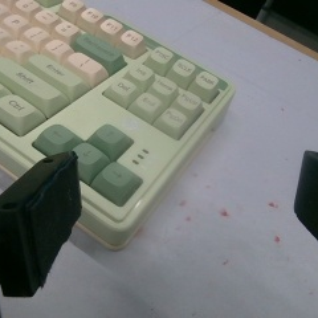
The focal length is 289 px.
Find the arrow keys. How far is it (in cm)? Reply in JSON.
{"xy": [90, 155], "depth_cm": 14.5}
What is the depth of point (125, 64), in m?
0.205
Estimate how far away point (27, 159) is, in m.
0.144
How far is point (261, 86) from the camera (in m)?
0.303
